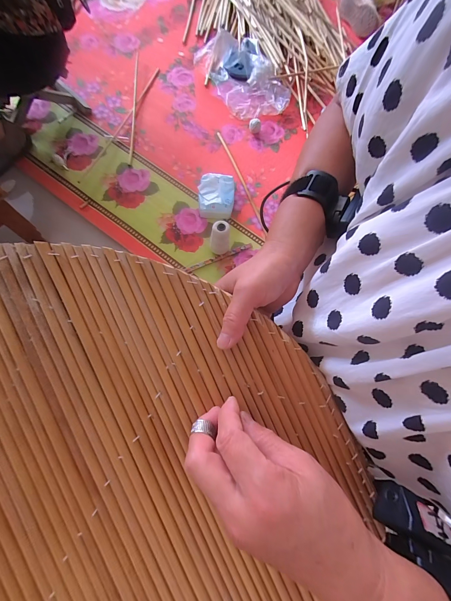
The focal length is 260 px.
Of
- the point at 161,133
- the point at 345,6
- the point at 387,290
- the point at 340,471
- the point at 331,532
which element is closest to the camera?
the point at 331,532

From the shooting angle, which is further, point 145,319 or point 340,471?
point 340,471

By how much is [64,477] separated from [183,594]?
128mm

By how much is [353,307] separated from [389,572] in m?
0.161

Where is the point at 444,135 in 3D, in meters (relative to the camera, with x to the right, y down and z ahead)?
(0.131, -0.099, 0.152)

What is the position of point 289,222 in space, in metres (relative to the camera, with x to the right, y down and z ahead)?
(0.063, -0.077, 0.254)

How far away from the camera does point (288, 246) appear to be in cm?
24.2

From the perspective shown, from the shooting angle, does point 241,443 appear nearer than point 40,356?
Yes

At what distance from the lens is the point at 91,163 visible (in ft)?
2.762

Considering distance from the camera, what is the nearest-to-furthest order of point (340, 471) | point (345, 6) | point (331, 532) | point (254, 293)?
point (331, 532), point (254, 293), point (340, 471), point (345, 6)

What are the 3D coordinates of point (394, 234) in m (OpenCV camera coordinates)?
(0.114, -0.045, 0.173)

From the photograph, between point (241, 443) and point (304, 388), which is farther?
point (304, 388)

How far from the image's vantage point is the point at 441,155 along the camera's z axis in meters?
0.149

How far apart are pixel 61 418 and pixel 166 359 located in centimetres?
8.7

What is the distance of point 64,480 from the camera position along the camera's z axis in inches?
7.35

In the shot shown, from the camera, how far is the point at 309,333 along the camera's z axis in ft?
0.785

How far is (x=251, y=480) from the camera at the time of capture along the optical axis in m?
0.149

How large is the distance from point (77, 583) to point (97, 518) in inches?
1.59

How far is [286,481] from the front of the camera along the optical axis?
15.2 centimetres

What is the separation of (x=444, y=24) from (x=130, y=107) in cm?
104.4

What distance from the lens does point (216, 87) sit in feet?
3.162

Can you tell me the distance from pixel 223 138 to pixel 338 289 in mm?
905

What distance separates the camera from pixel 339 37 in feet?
3.352
